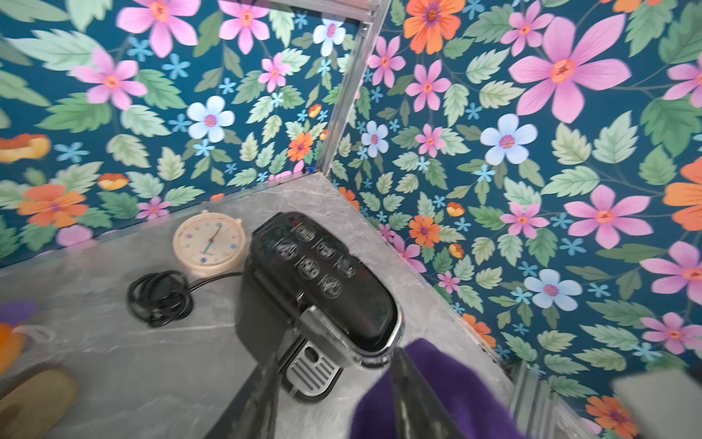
1. Estimate the camera's range to the spot at (91, 42).
301 mm
2. What's the range from the camera to the cream clock at pixel (208, 243)?
477 mm
3. distance camera the spot at (140, 405)
334 mm
4. Which lies at a shorter distance from the camera: the spot at (312, 316) or the spot at (606, 106)?
the spot at (312, 316)
